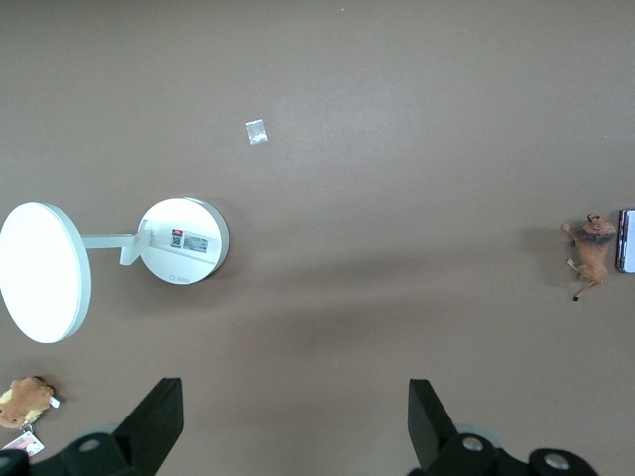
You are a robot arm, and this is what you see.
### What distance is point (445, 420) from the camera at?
4.6 inches

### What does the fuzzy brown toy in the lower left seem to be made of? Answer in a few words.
Soft plush fabric

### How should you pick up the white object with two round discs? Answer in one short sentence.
Grip it gently by the narrow arm joining the discs and lift it steadily.

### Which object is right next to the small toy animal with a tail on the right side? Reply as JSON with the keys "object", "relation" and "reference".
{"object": "dark-edged rectangular object with a pale face", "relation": "next to", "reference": "small toy animal with a tail"}

